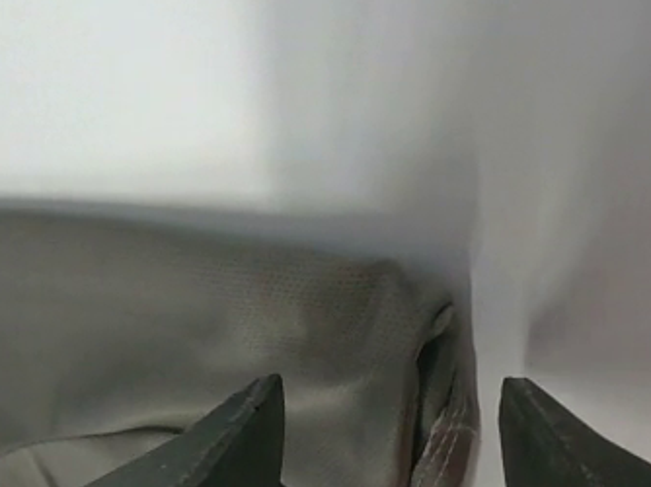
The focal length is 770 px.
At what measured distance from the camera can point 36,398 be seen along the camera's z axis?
25.1 cm

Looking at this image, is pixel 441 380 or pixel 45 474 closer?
pixel 441 380

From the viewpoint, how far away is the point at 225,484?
0.099 metres

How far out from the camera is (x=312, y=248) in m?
0.192

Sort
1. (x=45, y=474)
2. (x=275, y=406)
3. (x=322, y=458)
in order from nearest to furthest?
(x=275, y=406)
(x=322, y=458)
(x=45, y=474)

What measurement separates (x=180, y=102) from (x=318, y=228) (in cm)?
4.8

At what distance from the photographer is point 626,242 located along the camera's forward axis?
0.150 m

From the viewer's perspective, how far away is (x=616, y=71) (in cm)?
14.0

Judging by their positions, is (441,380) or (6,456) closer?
(441,380)

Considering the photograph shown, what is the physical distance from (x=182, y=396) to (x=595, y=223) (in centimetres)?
12.6

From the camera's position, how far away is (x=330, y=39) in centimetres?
16.7

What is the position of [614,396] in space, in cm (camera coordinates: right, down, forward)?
(6.8, 3.6, 16.4)

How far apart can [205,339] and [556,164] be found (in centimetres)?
10.2

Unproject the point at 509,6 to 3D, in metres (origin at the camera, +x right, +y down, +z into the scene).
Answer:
(0.036, -0.046, 0.146)

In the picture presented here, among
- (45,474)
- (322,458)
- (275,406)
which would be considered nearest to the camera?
(275,406)

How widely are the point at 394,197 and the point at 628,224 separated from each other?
0.053 meters

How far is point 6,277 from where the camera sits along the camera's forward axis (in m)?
0.229

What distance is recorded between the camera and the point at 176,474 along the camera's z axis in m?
0.092

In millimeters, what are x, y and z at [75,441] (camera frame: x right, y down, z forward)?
(-84, 67, 252)

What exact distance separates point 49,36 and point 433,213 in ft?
0.385

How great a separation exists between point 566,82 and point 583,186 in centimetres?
2.1

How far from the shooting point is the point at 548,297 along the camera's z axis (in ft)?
0.539
